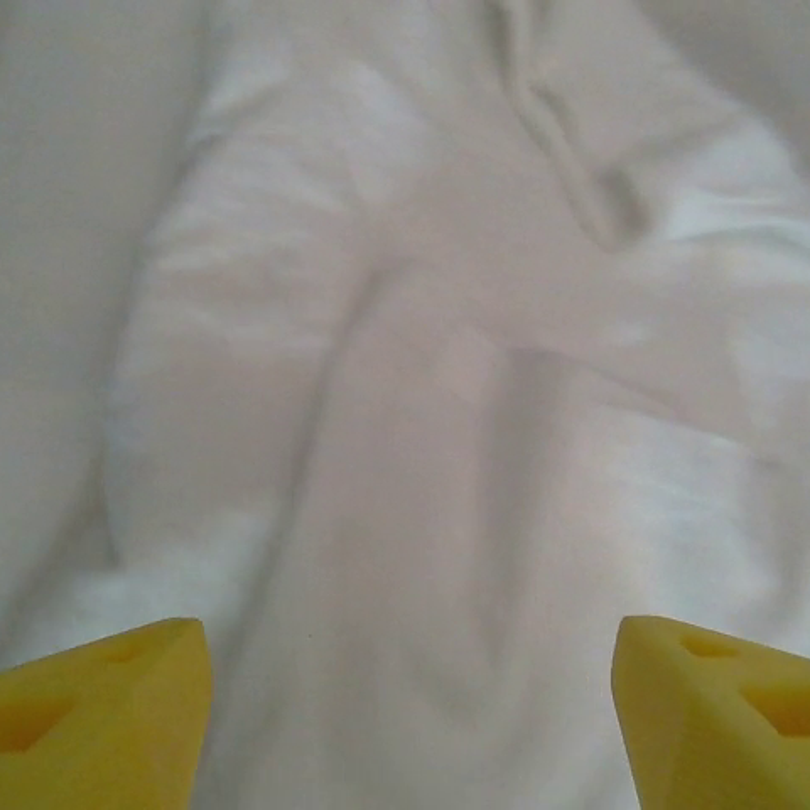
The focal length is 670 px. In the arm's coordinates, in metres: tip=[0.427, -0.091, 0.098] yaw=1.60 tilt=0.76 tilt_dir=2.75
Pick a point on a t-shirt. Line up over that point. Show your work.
T-shirt: at (434, 372)
Where the gripper would land: (298, 612)
Offset right in the picture ~ 0.038 m
Offset up in the picture ~ 0.065 m
Picture right, in the arm's axes = (cos(yaw), sin(yaw)) = (cos(1.60), sin(1.60)) = (-0.029, 1.000)
Picture up, in the arm's axes = (-sin(yaw), cos(yaw)) = (-1.000, -0.029)
Move = offset right * picture right + offset up * picture up = 0.038 * (-0.029, 1.000) + 0.065 * (-1.000, -0.029) = (-0.066, 0.036) m
Goal = tip + move = (0.427, -0.091) + (-0.066, 0.036) = (0.361, -0.055) m
Distance to move = sqrt((-0.066)**2 + 0.036**2) = 0.075 m
Already lined up (within 0.02 m)? 0.075 >= 0.02, so no
